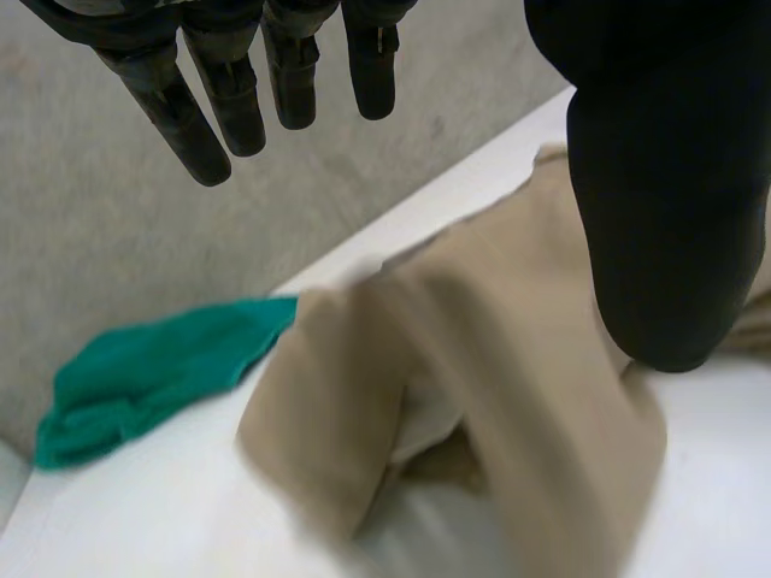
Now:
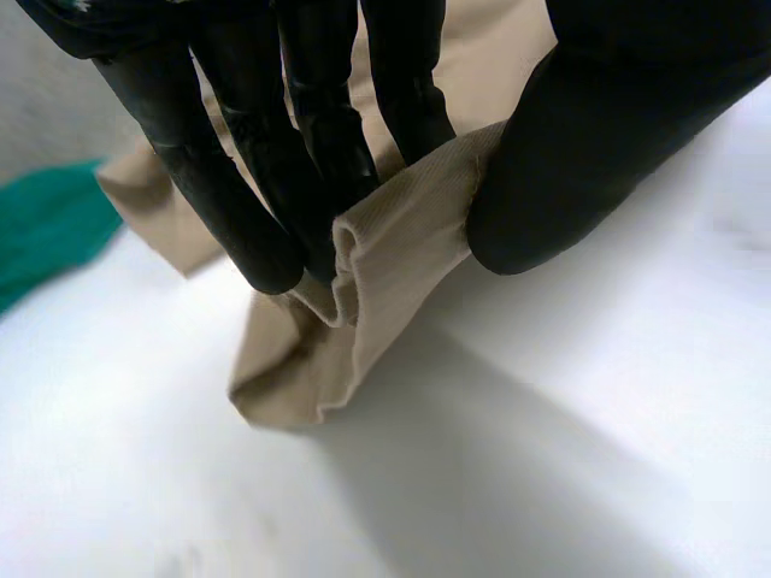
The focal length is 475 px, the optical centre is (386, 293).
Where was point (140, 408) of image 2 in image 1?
[257, 557]
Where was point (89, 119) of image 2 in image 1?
[248, 262]
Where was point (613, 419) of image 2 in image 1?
out of view
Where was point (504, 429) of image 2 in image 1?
out of view
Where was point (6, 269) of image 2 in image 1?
[164, 390]
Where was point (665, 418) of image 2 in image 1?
out of view
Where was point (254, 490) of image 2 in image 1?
out of view
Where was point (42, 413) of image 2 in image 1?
[170, 541]
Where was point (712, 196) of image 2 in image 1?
out of view
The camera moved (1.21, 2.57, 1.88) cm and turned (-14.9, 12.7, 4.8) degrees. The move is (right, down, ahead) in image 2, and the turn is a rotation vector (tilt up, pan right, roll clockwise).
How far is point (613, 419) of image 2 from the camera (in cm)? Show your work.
Same point in image 1: out of view, so can't triangulate
Depth ≈ 16.3 cm
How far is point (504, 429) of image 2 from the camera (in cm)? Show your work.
Same point in image 1: out of view, so can't triangulate
Depth ≈ 17.9 cm
